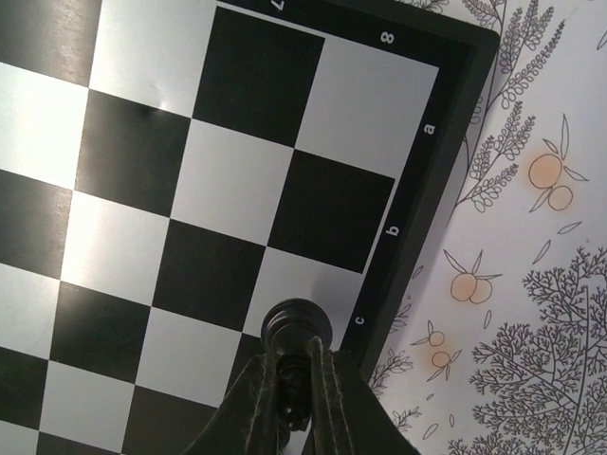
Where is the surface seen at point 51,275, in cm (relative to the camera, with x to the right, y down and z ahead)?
(-8.4, 1.6, 13.2)

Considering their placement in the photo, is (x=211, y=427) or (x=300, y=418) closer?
(x=211, y=427)

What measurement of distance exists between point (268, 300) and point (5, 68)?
0.346ft

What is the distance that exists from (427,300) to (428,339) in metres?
0.016

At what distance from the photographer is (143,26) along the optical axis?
11.4cm

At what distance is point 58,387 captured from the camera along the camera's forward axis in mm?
143

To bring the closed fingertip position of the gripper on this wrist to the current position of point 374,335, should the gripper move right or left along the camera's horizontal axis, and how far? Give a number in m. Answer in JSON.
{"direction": "right", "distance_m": 0.024}

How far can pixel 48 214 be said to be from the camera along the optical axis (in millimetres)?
127

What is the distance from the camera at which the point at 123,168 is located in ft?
0.404

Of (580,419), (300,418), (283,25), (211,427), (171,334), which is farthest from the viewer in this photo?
(580,419)

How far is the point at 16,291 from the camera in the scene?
0.439ft

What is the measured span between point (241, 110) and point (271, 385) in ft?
0.253

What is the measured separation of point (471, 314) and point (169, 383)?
0.366 ft

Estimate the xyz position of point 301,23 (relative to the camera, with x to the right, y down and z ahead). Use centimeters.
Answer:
(-0.1, -5.6, 11.3)

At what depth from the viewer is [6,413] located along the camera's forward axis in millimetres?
146

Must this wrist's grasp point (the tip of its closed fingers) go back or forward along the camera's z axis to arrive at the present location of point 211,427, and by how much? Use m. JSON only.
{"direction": "back", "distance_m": 0.035}

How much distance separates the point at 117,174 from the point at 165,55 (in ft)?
0.126

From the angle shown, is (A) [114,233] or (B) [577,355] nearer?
(A) [114,233]

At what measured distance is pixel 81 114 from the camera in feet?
0.393

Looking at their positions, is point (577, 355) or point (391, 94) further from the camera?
point (577, 355)

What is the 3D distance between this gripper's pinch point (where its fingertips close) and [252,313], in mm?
43

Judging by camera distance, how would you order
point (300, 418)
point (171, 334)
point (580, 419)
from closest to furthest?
point (300, 418), point (171, 334), point (580, 419)

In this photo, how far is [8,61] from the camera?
0.116m

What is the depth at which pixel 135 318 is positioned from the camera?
135mm

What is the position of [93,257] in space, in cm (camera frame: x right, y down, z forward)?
(-6.9, 1.0, 13.0)

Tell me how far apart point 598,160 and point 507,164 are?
29mm

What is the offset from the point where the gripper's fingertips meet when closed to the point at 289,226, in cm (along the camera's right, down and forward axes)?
(-0.4, -3.5, 3.2)
